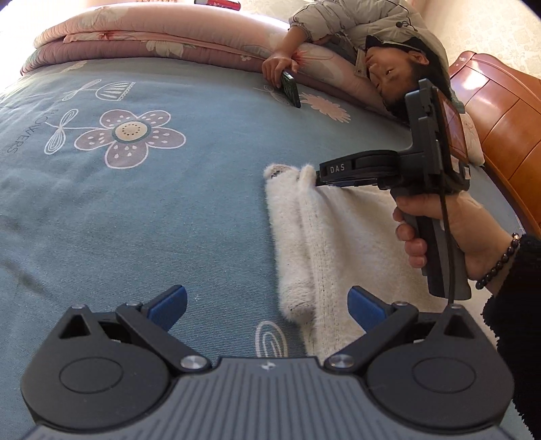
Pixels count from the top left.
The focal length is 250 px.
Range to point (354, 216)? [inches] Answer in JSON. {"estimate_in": 11.1}
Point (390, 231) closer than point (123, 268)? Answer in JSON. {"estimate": false}
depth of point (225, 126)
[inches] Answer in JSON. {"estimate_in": 15.1}
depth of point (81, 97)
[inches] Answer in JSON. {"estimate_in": 14.1}
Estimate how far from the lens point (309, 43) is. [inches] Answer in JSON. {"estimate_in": 23.7}
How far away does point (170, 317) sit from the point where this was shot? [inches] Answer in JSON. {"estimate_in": 4.5}
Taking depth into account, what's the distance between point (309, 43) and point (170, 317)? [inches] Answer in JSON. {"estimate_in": 31.3}
